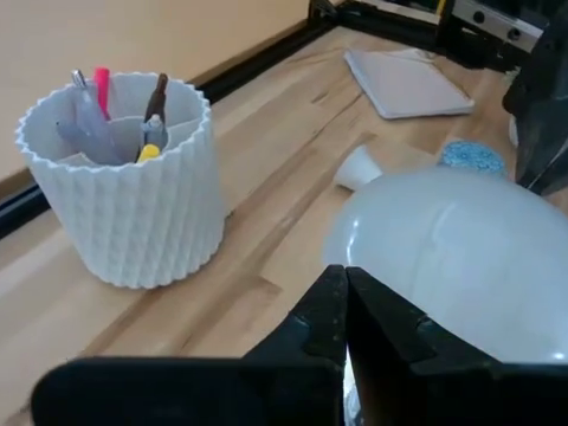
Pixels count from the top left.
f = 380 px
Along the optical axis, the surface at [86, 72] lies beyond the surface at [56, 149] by 30 centimetres.
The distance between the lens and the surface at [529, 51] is 18 centimetres.
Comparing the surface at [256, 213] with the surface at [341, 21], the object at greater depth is the surface at [341, 21].
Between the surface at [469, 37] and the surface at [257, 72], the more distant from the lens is the surface at [257, 72].
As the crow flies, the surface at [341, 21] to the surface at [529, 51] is 59 centimetres.
